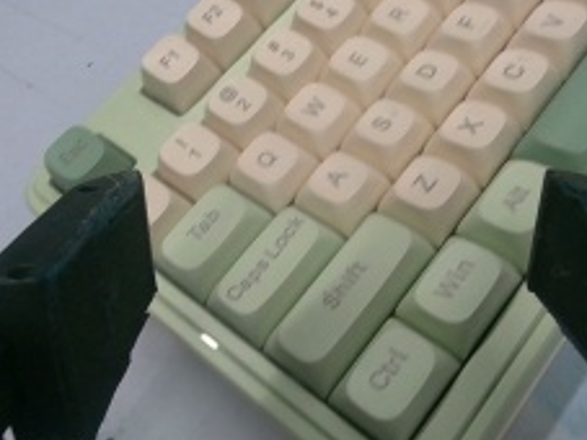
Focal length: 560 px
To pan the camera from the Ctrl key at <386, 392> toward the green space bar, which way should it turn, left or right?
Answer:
right
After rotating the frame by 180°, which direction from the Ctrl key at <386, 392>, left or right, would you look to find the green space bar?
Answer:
left
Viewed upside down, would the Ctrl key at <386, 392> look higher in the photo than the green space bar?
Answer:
yes
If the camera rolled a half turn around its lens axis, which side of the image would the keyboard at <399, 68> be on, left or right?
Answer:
left
